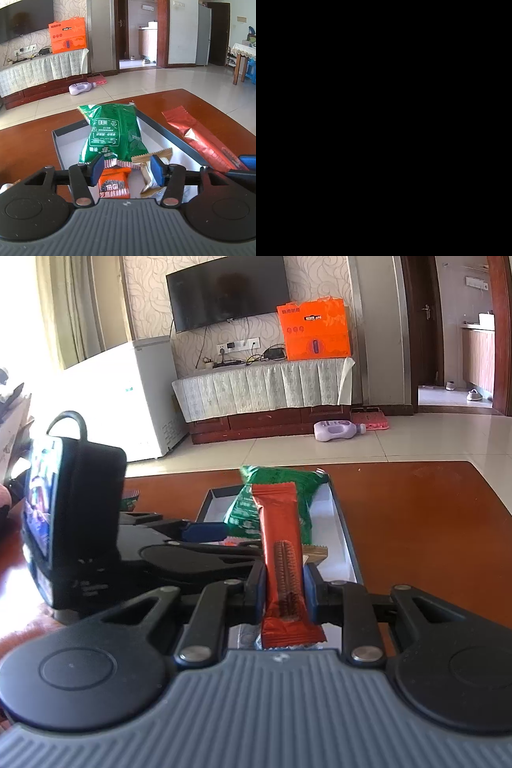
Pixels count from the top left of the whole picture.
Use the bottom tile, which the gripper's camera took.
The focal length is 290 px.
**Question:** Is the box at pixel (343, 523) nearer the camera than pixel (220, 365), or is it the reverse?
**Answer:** The box at pixel (343, 523)

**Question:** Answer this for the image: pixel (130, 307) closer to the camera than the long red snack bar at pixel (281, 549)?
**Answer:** No

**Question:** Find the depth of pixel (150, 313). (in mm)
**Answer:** 1982 millimetres

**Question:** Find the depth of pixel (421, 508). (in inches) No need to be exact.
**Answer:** 14 inches

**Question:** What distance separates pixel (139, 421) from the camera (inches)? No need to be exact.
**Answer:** 74 inches

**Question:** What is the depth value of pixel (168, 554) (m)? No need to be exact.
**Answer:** 0.16 metres

